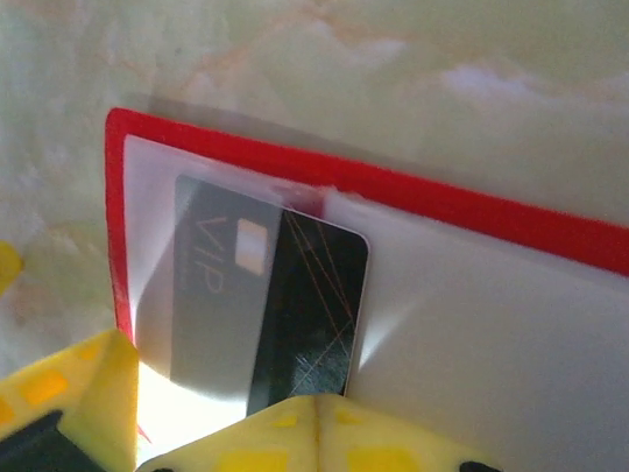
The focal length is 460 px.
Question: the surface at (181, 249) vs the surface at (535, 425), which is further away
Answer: surface at (181, 249)

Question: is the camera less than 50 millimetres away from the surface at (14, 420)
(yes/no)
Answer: No

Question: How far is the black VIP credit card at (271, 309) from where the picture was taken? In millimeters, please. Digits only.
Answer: 105

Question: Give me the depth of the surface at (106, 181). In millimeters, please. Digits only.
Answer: 139

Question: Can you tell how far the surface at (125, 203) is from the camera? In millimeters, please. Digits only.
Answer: 133

